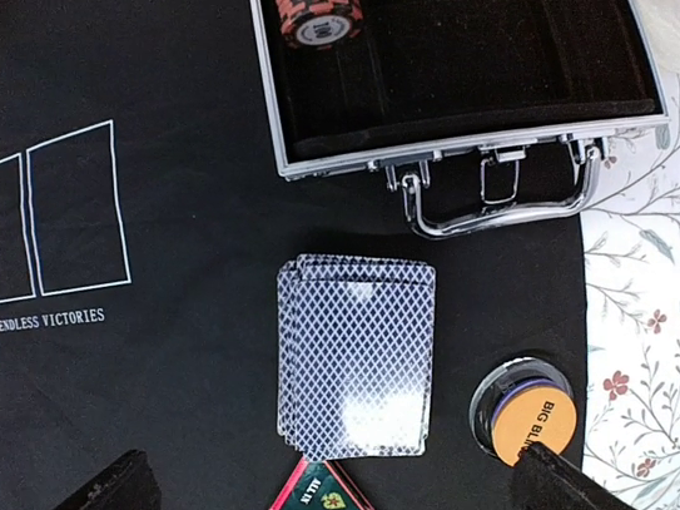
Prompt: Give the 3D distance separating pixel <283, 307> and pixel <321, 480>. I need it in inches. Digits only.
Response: 4.2

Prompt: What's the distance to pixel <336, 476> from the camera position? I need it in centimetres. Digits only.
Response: 21.3

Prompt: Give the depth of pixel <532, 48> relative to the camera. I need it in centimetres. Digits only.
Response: 19.4

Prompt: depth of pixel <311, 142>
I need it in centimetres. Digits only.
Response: 17.5

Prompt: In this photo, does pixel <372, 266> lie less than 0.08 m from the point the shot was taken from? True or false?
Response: false

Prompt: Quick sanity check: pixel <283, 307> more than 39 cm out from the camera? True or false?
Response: false

